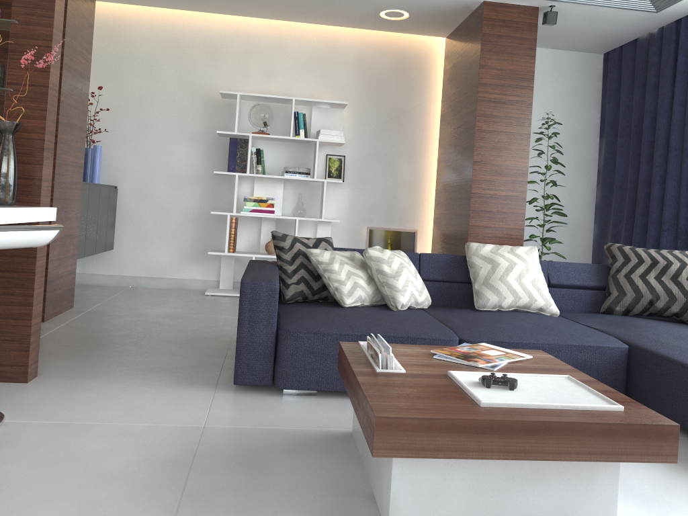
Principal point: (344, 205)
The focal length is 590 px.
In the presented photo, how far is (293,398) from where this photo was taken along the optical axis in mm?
2587

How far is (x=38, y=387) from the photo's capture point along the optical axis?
251 centimetres

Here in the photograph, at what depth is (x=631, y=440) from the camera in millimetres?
1518

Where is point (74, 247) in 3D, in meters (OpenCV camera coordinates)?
(-1.92, 0.30, 4.22)

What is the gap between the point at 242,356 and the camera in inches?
103

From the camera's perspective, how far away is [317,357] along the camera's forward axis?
2.60 metres

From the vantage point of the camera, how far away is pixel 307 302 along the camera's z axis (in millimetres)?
3333

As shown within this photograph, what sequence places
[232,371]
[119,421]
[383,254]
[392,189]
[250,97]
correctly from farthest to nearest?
[392,189]
[250,97]
[383,254]
[232,371]
[119,421]

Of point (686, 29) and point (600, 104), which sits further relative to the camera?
point (600, 104)

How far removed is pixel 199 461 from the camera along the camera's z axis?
6.23 ft

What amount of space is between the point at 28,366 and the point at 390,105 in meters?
4.03

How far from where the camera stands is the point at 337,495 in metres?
1.74

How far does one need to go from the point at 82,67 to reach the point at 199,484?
129 inches

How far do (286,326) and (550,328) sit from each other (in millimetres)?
1322

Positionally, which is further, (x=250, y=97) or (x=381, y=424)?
(x=250, y=97)

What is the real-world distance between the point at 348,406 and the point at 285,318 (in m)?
0.51

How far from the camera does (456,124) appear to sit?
5.14 metres

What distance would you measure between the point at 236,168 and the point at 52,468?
3733 millimetres

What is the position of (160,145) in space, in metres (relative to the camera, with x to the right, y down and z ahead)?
(-1.70, -0.55, 5.49)

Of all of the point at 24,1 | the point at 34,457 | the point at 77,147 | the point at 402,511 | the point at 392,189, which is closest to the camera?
the point at 402,511

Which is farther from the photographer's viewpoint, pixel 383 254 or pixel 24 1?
pixel 383 254

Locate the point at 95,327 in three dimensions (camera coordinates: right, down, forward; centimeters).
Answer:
(-155, 76, 370)

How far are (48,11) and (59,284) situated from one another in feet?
6.77
